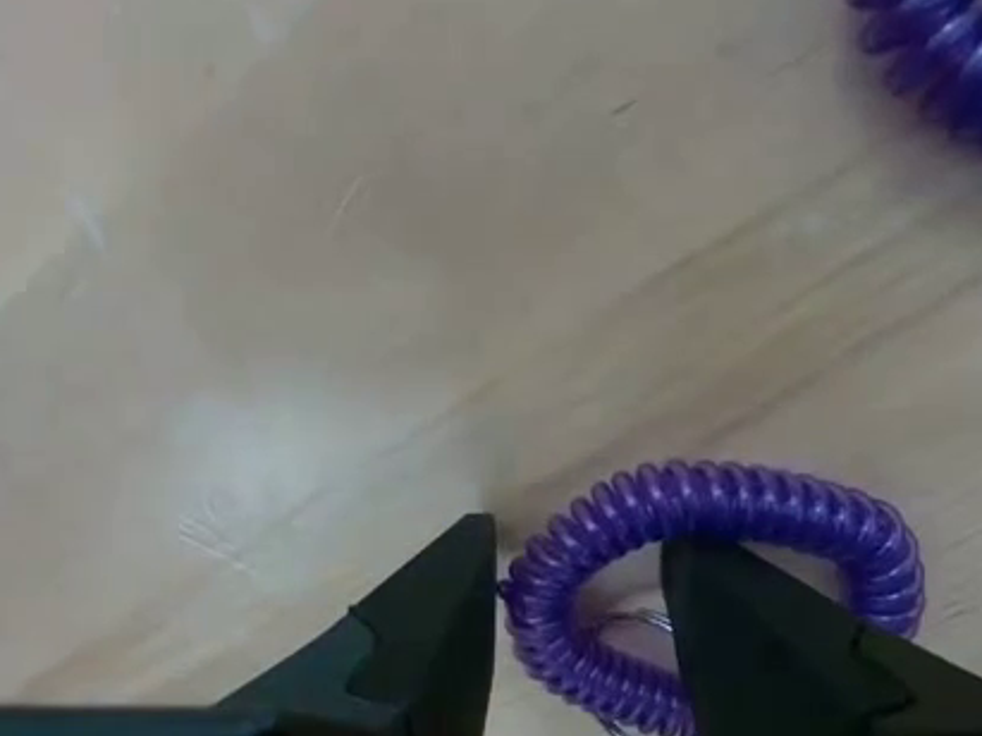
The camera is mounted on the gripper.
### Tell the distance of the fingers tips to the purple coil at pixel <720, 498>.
approx 1.0 inches

